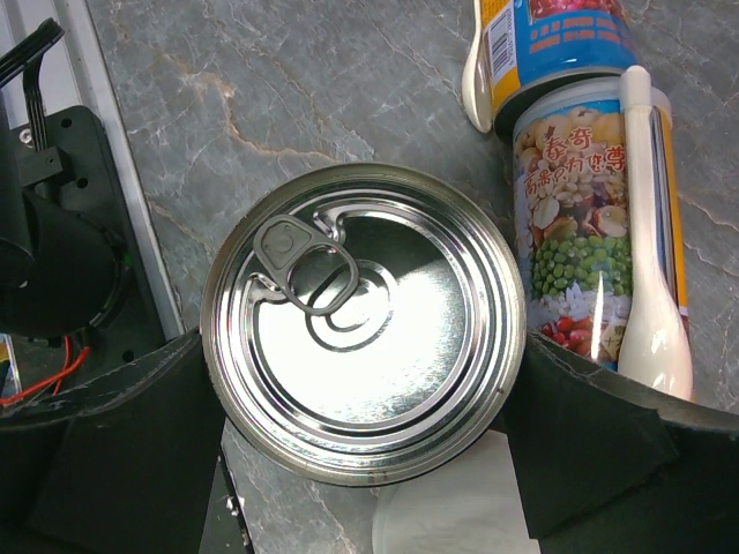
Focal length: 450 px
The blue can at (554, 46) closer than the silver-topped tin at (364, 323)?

No.

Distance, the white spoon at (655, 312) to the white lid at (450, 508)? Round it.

About 12 cm.

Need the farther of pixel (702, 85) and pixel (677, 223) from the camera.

Pixel (702, 85).

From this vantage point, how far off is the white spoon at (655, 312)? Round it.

About 15 cm.

